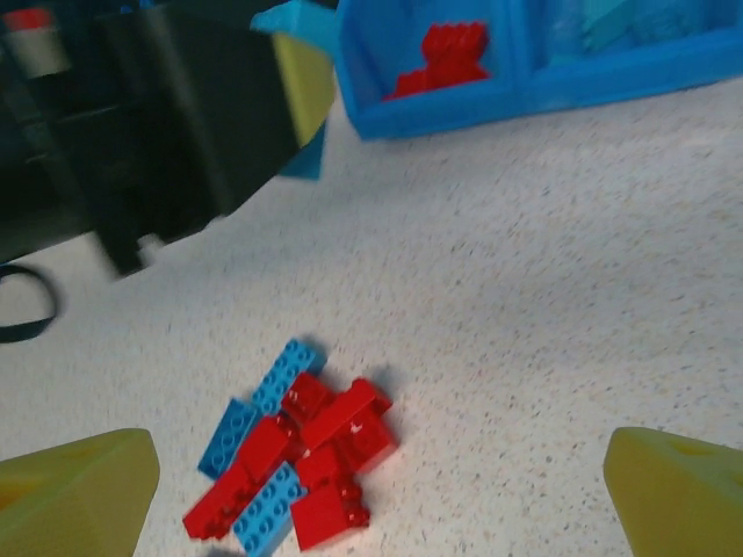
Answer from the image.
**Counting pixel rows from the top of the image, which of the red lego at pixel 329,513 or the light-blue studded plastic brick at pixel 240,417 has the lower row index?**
The light-blue studded plastic brick

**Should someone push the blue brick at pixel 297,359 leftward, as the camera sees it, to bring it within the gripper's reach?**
No

